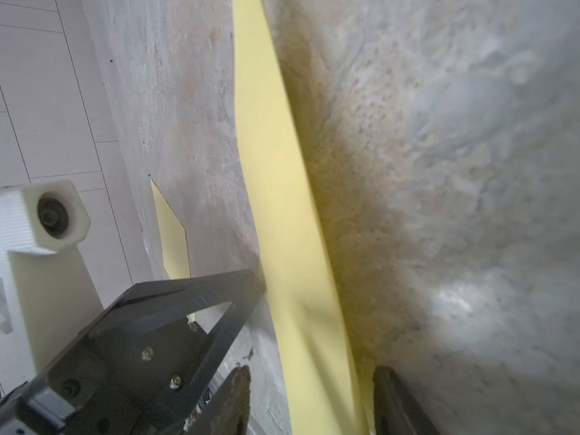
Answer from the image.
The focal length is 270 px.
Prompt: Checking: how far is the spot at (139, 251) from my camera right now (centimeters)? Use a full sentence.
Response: The camera is separated from the spot at (139, 251) by 72 cm.

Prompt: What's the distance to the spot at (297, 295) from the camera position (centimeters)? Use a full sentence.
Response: The spot at (297, 295) sits 12 cm from the camera.

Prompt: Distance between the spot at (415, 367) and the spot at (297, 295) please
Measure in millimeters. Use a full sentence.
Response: Measured in 3D, the distance from the spot at (415, 367) to the spot at (297, 295) is 53 mm.

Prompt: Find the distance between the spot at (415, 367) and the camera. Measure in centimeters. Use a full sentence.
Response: Seen from the camera, the spot at (415, 367) lies at a depth of 8 cm.

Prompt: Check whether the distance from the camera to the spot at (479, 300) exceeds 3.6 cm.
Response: yes

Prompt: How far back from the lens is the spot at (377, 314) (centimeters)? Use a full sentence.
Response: Measured from the camera, the spot at (377, 314) is 9 cm away.

